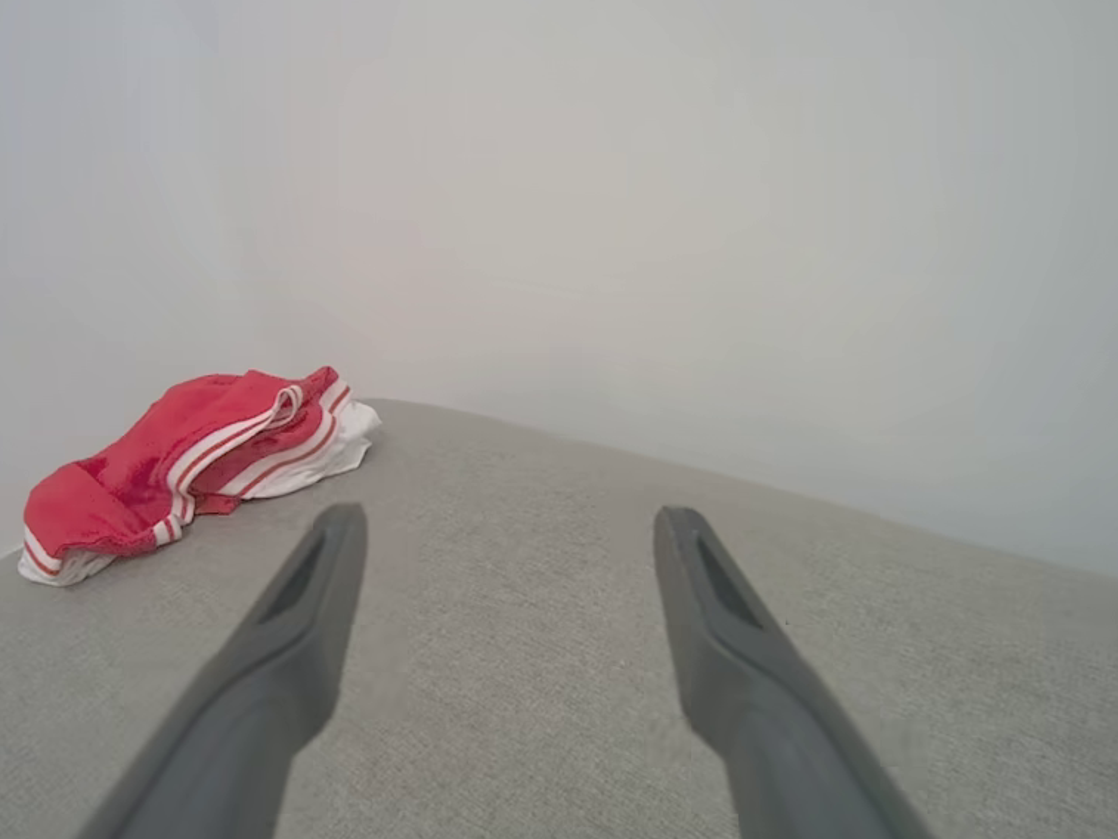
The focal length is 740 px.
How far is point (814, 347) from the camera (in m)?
0.54
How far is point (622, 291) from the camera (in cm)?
62.7
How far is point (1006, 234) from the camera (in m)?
0.44
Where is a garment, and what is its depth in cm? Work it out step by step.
Pixel: (242, 435)
Opposite edges: (159, 399), (206, 513)
Size in pixels = √((206 − 159)² + (513 − 399)²) = 123 px
Real size ≈ 8.1 cm
Depth = focal length × real size / size in pixels = 740 × 8.1 / 123 = 48.7 cm
